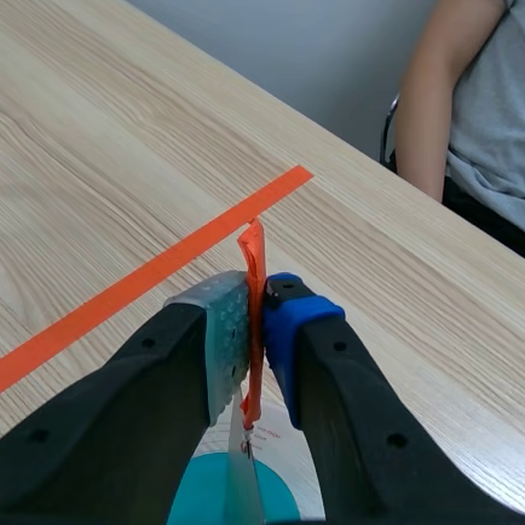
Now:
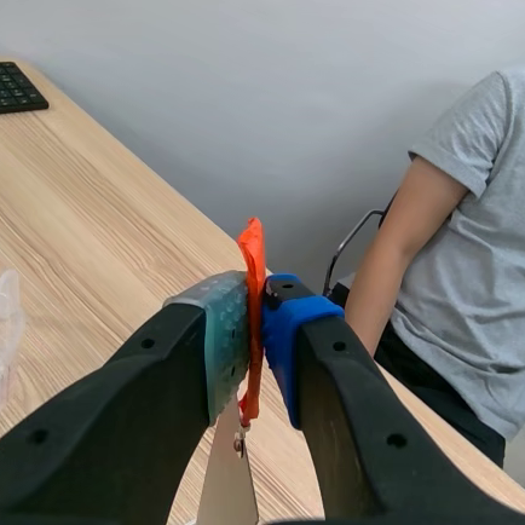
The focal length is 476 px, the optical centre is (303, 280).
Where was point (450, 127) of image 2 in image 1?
out of view
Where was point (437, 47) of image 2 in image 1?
out of view
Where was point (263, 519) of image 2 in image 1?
hidden
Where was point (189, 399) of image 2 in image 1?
on the gripper
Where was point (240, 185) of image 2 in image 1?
[266, 46]
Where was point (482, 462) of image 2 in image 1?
out of view
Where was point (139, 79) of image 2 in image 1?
out of view
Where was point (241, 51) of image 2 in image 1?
out of view
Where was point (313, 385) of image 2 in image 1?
on the gripper
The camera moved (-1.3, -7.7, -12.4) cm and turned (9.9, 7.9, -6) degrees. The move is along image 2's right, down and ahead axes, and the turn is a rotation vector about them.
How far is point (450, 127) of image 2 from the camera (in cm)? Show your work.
Same point in image 1: out of view, so can't triangulate
Depth by eye ≈ 74.9 cm
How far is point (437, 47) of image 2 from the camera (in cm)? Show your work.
Same point in image 1: out of view, so can't triangulate
Depth by eye ≈ 83.9 cm
